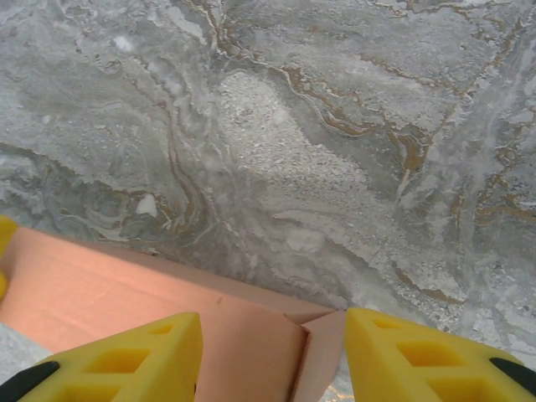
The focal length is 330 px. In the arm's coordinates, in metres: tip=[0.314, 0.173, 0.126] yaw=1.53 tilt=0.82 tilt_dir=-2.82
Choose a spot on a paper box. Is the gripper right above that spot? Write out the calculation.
Paper box: pixel (77, 293)
Spot straight below the gripper: (283, 323)
Offset right in the image ≈ -0.090 m
Offset up in the image ≈ 0.011 m
Image right, in the arm's axes = (cos(yaw), sin(yaw)) = (cos(1.53), sin(1.53)) = (0.041, 0.999)
Image up, in the arm's axes = (-sin(yaw), cos(yaw)) = (-0.999, 0.041)
Move = offset right × image right + offset up × image up = -0.090 × (0.041, 0.999) + 0.011 × (-0.999, 0.041) = (-0.015, -0.089) m
New position = tip + move = (0.314, 0.173) + (-0.015, -0.089) = (0.299, 0.084) m
Length of the move = √((-0.015)² + (-0.089)²) = 0.090 m
Lined up (within 0.02 m)? 0.090 ≥ 0.02, so no
